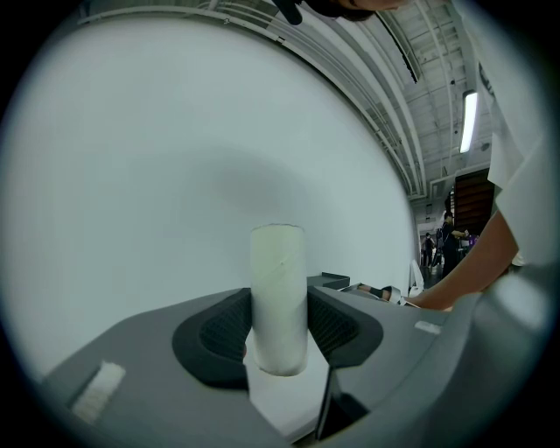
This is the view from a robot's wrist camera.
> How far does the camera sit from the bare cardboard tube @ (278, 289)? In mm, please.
About 96 millimeters
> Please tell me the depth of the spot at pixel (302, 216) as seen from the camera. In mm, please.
About 365 millimeters
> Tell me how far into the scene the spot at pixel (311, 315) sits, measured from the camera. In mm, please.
About 98 millimeters
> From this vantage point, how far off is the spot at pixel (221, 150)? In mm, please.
About 269 millimeters
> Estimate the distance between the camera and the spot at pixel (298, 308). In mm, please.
About 97 millimeters
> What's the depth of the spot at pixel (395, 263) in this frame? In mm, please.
About 961 millimeters
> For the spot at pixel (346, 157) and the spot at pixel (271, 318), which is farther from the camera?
The spot at pixel (346, 157)
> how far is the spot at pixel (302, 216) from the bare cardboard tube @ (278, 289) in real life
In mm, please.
About 285 millimeters
